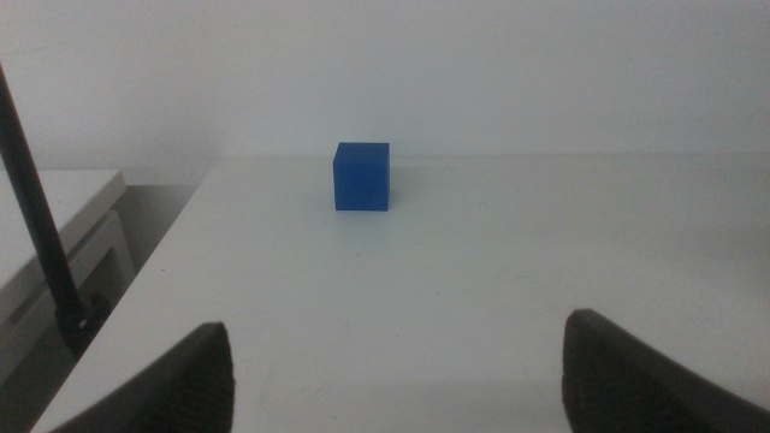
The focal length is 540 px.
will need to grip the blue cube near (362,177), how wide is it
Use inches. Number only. 2.1
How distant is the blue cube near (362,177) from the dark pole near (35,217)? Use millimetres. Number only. 264
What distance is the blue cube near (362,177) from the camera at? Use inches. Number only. 20.2
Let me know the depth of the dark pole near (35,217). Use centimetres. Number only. 41.3
